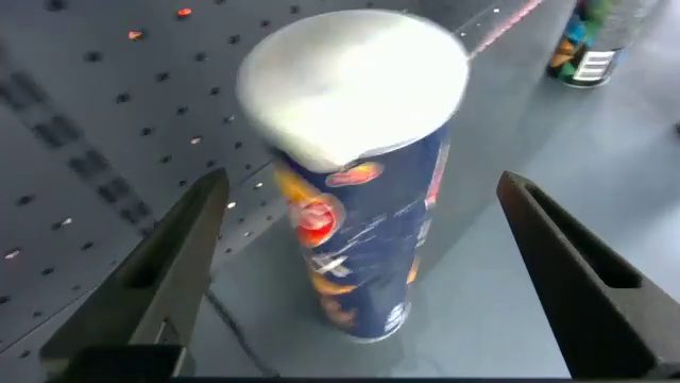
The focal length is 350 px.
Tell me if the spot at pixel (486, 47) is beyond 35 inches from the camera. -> No
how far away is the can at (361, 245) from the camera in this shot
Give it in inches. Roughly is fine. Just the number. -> 6
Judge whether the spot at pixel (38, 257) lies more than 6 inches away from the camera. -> Yes
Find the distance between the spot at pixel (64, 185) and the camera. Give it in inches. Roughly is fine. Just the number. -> 8
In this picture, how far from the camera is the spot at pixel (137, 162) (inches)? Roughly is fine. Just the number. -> 9
